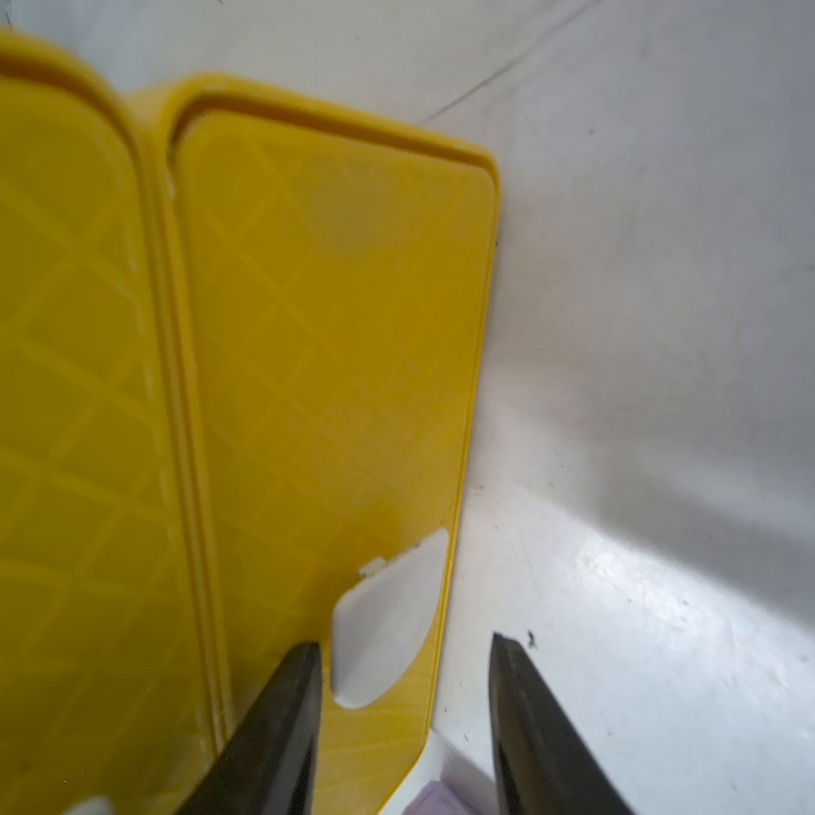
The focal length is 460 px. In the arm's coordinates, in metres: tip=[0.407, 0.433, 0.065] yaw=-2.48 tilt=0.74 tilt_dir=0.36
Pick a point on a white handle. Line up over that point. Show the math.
White handle: at (388, 622)
Going straight down, the gripper lands at: (512, 570)
Offset right in the picture ≈ -0.014 m
Offset up in the picture ≈ -0.002 m
Picture right, in the arm's axes = (cos(yaw), sin(yaw)) = (cos(-2.48), sin(-2.48)) = (-0.789, -0.614)
Picture up, in the arm's axes = (-sin(yaw), cos(yaw)) = (0.614, -0.789)
Move = offset right × picture right + offset up × picture up = -0.014 × (-0.789, -0.614) + (-0.002) × (0.614, -0.789) = (0.010, 0.010) m
Goal = tip + move = (0.407, 0.433) + (0.010, 0.010) = (0.417, 0.443) m
Length of the move = √(0.010² + 0.010²) = 0.014 m
Already lined up (within 0.02 m)? 0.014 < 0.02, so yes
